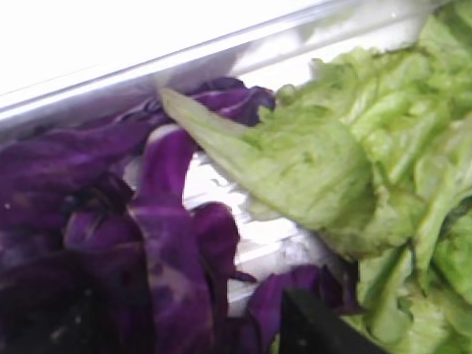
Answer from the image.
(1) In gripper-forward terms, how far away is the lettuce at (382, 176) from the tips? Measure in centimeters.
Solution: ~2.0 cm
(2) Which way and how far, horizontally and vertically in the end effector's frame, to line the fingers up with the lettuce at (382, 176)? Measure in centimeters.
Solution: right: 5.1 cm, up: 3.2 cm
